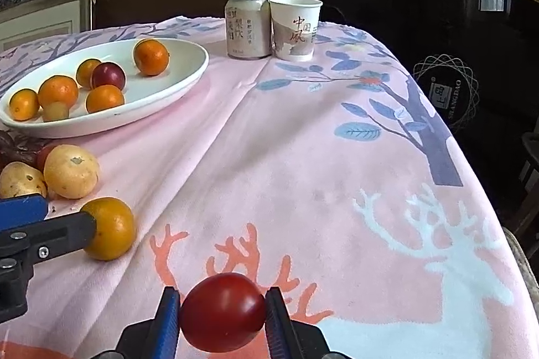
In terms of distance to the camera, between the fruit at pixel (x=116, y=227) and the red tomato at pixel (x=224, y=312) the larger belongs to the fruit.
